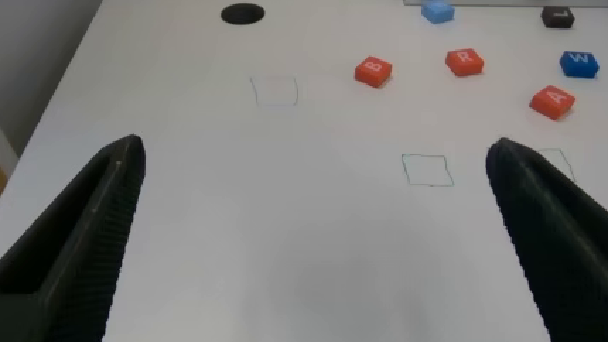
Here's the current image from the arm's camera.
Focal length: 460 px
the surface at column 2, row 225 camera range (cm):
35.7
the surface at column 40, row 45 distance from lens (cm):
53.6
nearer item, the surface at column 580, row 74 vs the surface at column 443, row 235:
surface at column 443, row 235
